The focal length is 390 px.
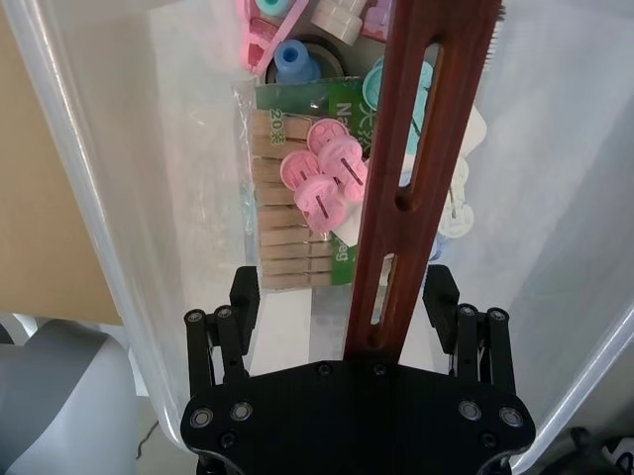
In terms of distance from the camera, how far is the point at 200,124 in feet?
0.78

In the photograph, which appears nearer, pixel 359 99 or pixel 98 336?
pixel 359 99

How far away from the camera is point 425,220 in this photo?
0.09m

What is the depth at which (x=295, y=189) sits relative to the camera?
0.720 feet

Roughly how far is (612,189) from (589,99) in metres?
0.07

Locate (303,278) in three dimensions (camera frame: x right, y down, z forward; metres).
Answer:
(-0.008, 0.027, 0.266)

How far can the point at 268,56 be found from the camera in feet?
0.67

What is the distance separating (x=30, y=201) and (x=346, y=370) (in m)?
0.35

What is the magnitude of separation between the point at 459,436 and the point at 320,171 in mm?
145

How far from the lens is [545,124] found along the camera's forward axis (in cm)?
23.6

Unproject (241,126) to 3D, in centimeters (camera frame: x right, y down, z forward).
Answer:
(-4.4, -6.8, 23.4)

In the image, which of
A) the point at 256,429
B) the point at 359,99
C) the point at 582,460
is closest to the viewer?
the point at 256,429

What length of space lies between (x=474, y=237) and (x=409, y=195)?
7.94 inches

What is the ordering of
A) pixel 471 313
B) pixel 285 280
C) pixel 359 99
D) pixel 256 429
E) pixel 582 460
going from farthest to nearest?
1. pixel 582 460
2. pixel 285 280
3. pixel 359 99
4. pixel 471 313
5. pixel 256 429

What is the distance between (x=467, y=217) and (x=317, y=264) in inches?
3.88

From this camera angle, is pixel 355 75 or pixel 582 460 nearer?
pixel 355 75

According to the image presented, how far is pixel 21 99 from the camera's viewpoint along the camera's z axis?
293 millimetres

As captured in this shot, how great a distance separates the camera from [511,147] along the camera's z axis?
0.797 feet

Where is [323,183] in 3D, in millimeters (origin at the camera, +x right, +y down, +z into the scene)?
(5, -29, 207)

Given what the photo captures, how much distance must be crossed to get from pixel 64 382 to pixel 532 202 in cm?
52.5

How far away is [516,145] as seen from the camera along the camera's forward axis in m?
0.24

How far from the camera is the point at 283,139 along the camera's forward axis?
0.711 feet
